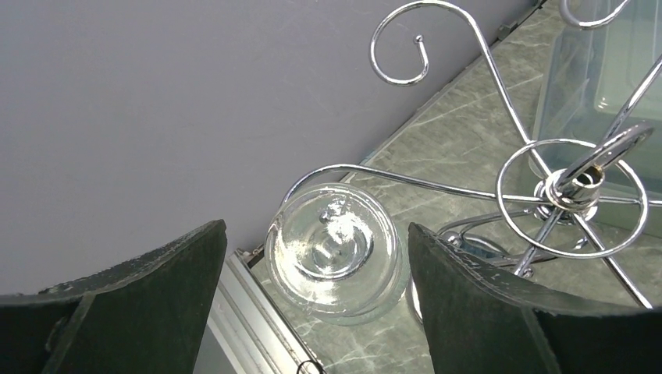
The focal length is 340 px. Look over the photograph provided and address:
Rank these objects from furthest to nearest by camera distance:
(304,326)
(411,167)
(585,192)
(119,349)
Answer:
(411,167) > (304,326) > (585,192) > (119,349)

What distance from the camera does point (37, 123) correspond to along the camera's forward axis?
227 millimetres

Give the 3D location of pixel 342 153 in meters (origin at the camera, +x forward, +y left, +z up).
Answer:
(0.519, -0.019, 0.054)

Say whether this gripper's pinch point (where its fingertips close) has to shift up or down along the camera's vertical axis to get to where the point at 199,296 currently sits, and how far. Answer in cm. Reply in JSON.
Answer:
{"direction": "down", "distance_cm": 2.1}

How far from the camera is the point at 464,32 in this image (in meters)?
0.518

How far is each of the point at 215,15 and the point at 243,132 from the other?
124mm

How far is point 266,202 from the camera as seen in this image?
1.567 ft

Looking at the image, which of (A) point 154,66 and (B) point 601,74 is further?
(B) point 601,74

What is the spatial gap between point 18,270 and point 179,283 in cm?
29.4

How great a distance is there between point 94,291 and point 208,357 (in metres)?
0.461

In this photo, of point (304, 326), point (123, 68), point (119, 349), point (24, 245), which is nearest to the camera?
point (119, 349)

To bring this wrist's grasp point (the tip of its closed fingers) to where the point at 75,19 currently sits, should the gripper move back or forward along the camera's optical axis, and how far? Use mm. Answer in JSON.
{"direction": "forward", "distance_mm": 54}

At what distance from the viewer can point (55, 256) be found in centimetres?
30.5

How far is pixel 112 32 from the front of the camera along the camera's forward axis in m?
0.220

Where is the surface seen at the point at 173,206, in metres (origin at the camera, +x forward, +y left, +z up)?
(0.361, 0.168, -0.019)

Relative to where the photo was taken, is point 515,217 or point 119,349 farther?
point 515,217

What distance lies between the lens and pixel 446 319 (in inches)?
3.86

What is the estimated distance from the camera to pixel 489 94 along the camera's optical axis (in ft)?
1.754

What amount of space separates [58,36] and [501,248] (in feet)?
1.565

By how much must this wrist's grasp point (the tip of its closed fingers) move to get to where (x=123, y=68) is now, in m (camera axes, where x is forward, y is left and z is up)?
(0.089, 0.141, 0.104)

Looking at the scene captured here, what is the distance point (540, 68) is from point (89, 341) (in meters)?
0.648

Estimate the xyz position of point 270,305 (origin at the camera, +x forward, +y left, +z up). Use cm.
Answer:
(47.6, 8.4, -16.5)

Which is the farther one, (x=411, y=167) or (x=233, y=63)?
(x=411, y=167)

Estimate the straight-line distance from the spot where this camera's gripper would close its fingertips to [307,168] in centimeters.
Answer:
33.9

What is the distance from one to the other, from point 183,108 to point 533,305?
0.297 m

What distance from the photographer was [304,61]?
34.5 cm

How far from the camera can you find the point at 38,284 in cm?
31.3
